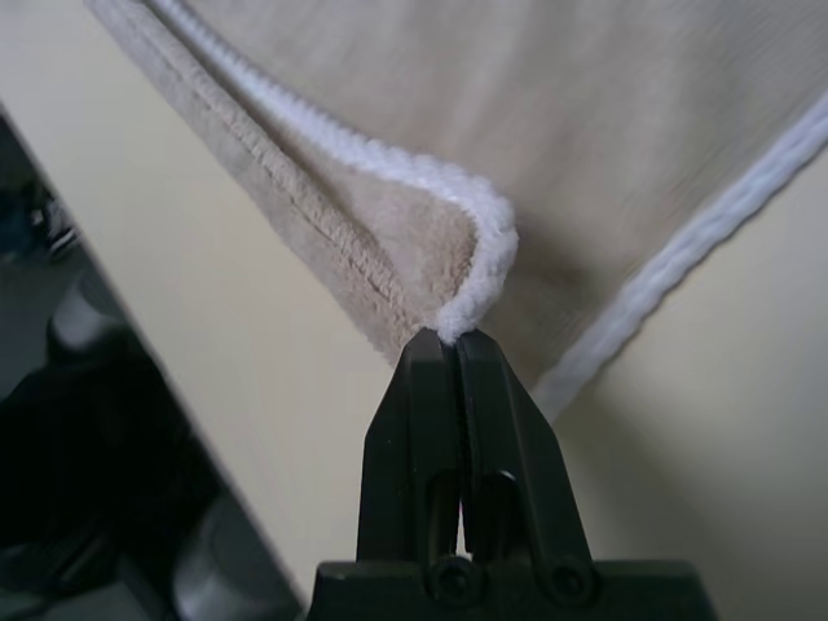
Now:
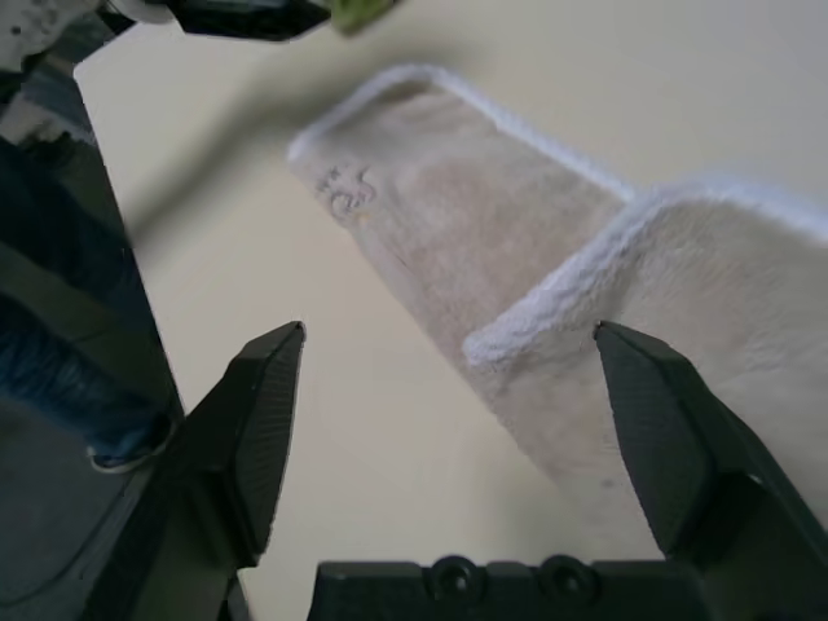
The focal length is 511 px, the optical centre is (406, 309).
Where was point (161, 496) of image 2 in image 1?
on the gripper
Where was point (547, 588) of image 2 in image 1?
on the gripper
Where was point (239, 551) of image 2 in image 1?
on the gripper
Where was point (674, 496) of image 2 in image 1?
on the gripper
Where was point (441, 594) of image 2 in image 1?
on the gripper
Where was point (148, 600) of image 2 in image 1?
on the gripper
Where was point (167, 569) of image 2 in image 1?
on the gripper
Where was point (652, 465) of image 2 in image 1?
on the gripper
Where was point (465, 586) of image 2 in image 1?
on the gripper
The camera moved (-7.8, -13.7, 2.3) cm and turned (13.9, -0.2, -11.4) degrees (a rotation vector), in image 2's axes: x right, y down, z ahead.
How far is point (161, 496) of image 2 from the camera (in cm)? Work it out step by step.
Match in image 1: it moves with the camera, so can't triangulate
Estimated depth ≈ 7.2 cm
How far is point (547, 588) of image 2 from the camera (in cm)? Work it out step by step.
Match in image 1: it moves with the camera, so can't triangulate
Estimated depth ≈ 6.1 cm
